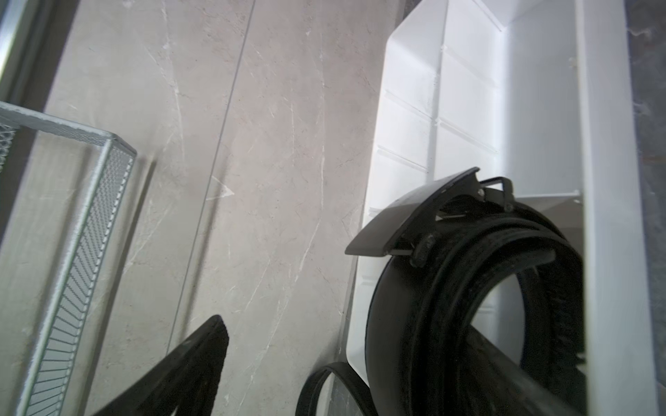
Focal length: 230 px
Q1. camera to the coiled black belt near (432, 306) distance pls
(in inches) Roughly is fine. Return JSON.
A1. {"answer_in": 3}

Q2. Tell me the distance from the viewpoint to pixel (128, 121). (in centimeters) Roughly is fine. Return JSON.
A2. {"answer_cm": 27}

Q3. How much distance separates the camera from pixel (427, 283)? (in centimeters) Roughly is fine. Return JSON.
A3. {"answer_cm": 8}

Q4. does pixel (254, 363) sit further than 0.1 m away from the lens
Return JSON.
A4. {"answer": true}

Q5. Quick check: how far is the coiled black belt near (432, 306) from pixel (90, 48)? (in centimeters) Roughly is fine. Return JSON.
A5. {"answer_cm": 40}

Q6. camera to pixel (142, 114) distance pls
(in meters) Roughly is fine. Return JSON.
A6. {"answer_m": 0.28}

